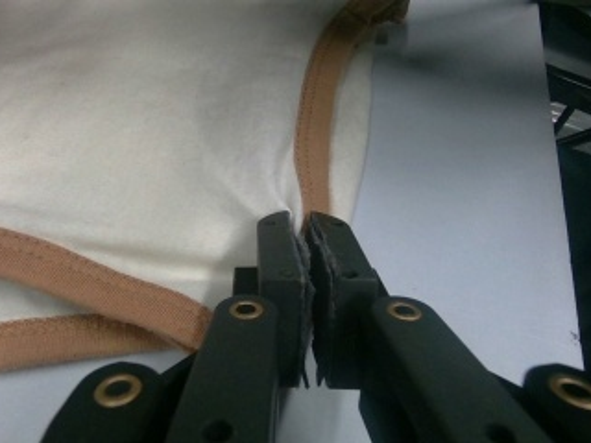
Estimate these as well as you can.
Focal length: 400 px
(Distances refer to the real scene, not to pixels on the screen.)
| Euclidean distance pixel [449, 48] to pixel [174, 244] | 15.2 centimeters |
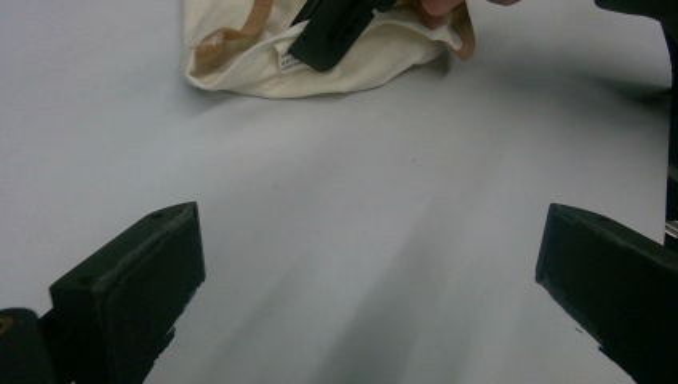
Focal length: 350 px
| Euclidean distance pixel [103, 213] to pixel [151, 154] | 3.3 centimeters |
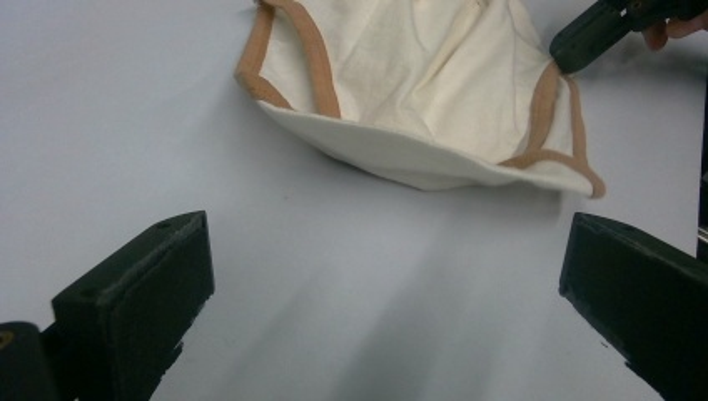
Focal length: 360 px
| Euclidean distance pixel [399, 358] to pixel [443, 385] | 1.7 centimeters |
